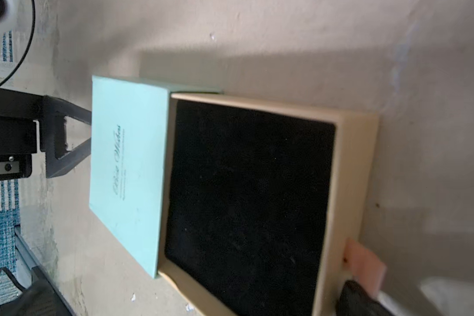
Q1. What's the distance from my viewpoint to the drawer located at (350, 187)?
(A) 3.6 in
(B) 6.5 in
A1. A

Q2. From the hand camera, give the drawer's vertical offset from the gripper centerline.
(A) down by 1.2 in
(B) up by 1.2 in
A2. B

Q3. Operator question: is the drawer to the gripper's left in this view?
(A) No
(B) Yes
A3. A

